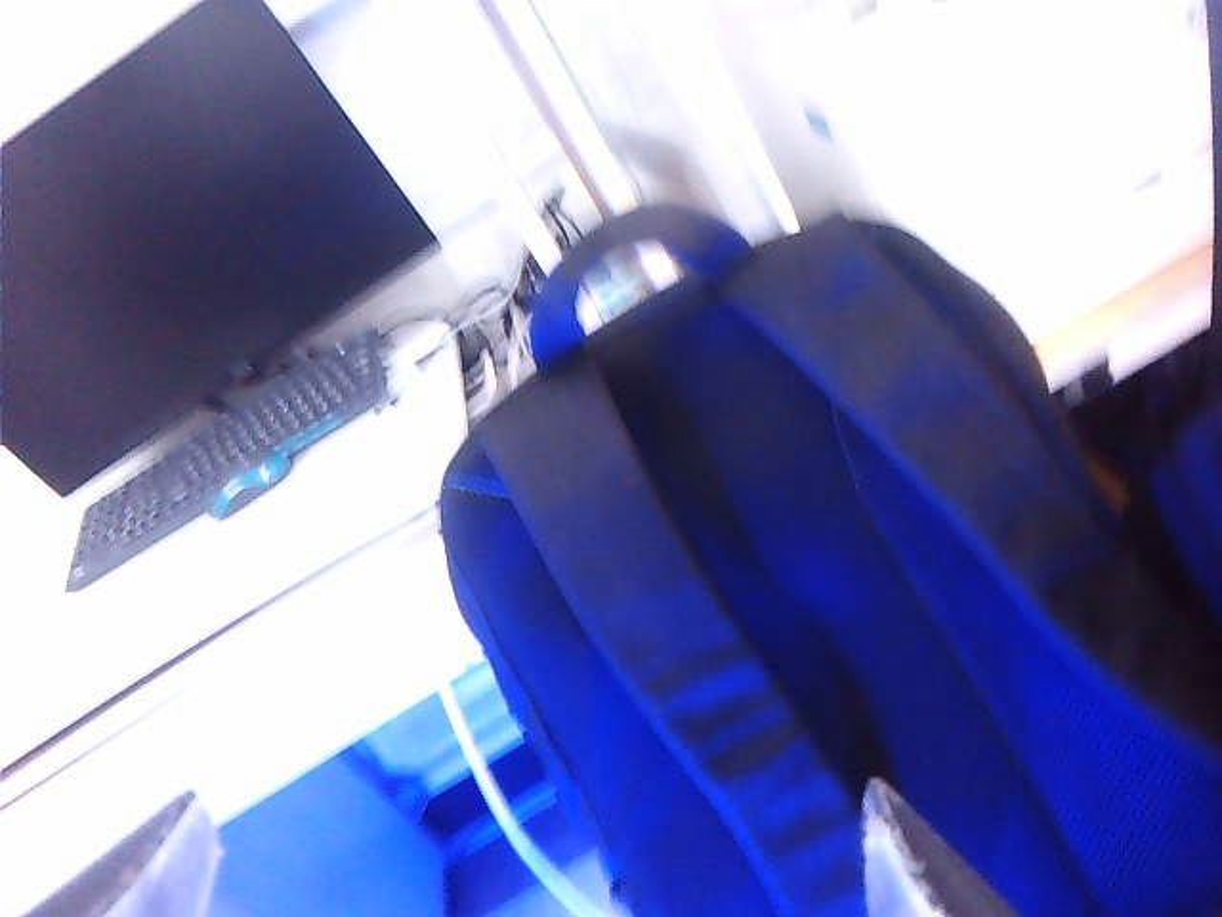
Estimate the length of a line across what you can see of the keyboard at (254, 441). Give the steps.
Real span ≈ 41.1 cm
Opposite edges: (71, 570), (387, 349)
Span in the image = sqrt((387 - 71)^2 + (570 - 349)^2) = 386 px
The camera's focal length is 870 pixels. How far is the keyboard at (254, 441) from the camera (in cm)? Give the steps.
Distance from the camera = focal length * real span / span in the image = 870 * 41.1 / 386 = 92.6 cm
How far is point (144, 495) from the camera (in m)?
0.938
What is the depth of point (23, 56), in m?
0.776
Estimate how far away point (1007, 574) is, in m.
0.373
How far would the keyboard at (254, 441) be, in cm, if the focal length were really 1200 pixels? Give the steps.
Distance from the camera = focal length * real span / span in the image = 1200 * 41.1 / 386 = 127.8 cm
